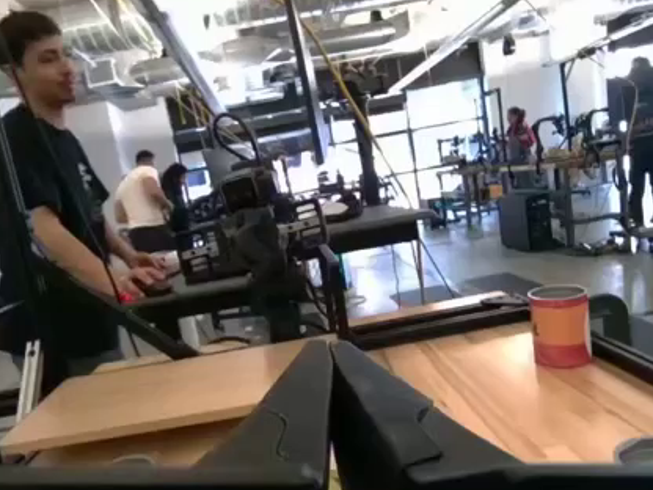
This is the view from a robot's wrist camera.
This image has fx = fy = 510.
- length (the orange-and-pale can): 10 cm.
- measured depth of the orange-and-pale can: 59 cm.
